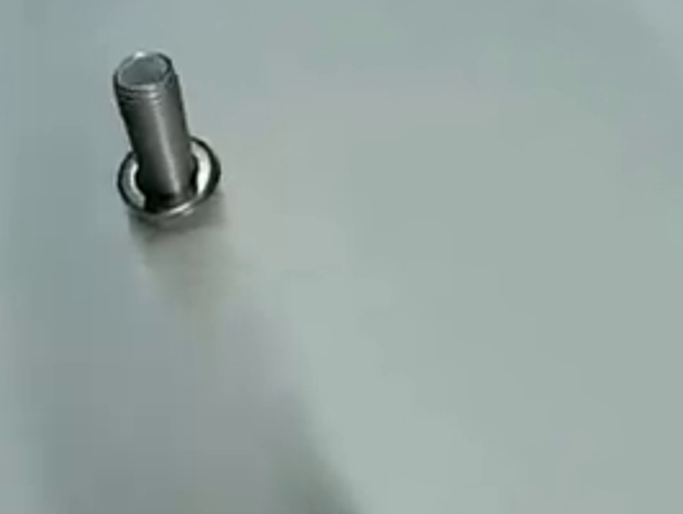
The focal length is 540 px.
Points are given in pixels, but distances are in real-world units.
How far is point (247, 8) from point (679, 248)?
24.2cm

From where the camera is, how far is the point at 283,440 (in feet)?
0.530

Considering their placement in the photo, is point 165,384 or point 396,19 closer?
point 165,384

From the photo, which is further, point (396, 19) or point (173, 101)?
point (396, 19)

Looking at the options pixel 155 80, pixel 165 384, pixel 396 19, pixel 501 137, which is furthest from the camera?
pixel 396 19

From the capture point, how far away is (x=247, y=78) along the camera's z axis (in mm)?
235

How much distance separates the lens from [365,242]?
0.199 meters

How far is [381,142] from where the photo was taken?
0.223 meters

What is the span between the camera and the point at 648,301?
0.201 metres

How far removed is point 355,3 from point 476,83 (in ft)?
0.263

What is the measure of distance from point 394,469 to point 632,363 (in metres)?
0.104

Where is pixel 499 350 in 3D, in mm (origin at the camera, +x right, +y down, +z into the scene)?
(56, 32, 183)

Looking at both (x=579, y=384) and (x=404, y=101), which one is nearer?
(x=579, y=384)

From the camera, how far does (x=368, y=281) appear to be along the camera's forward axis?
19.1 centimetres

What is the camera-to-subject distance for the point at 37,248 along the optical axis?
7.27 inches

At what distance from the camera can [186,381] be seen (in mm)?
167

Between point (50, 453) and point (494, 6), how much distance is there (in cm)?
31.1

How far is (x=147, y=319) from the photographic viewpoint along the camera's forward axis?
17.6 centimetres

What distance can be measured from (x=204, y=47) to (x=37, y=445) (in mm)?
191

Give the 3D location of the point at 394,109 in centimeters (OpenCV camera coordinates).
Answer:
(2.3, -6.6, 23.4)

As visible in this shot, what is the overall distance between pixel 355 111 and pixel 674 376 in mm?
173

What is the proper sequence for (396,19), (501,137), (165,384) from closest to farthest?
(165,384) → (501,137) → (396,19)

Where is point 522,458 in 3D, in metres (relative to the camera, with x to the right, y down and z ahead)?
(0.061, 0.066, 0.165)
